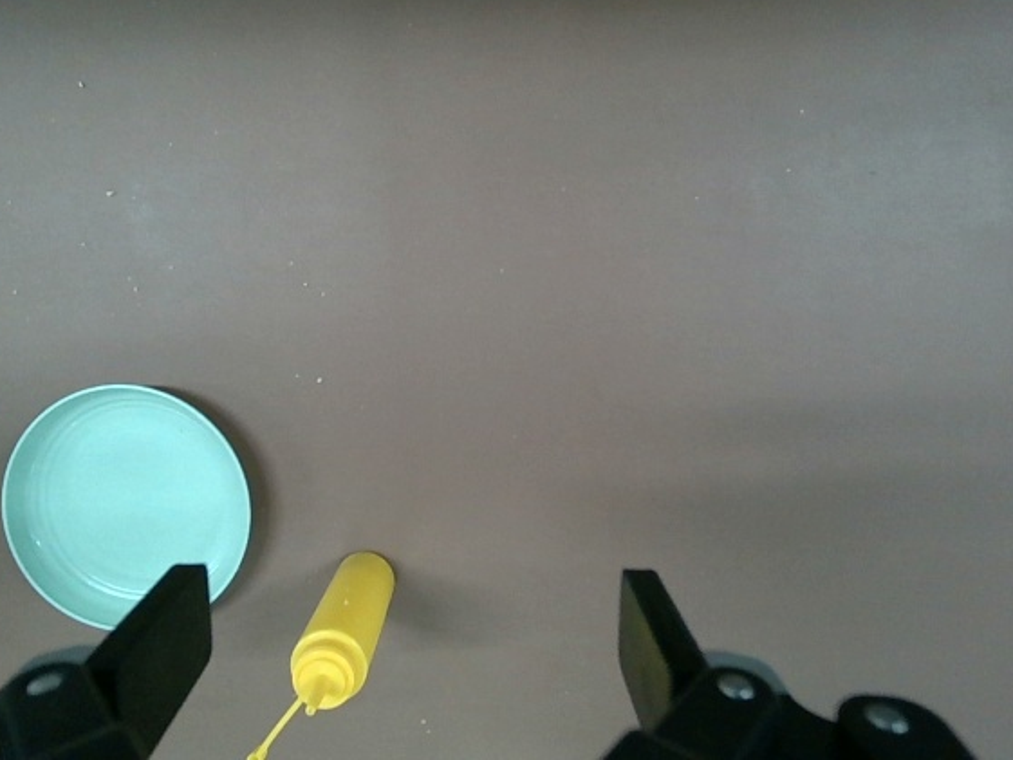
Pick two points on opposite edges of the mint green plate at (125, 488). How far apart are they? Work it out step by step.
Real size ~ 19.5 cm
Opposite edges: (6, 532), (241, 470)
Size in pixels = sqrt((241 - 6)**2 + (532 - 470)**2) = 243 px
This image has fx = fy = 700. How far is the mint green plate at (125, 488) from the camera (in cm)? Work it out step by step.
Distance = focal length * real size / size in pixels = 700 * 19.5 / 243 = 56.2 cm
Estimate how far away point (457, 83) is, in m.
0.537
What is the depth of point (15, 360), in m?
0.566
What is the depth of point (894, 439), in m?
0.542
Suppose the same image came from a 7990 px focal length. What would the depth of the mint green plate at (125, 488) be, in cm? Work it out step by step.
Distance = focal length * real size / size in pixels = 7990 * 19.5 / 243 = 641.2 cm
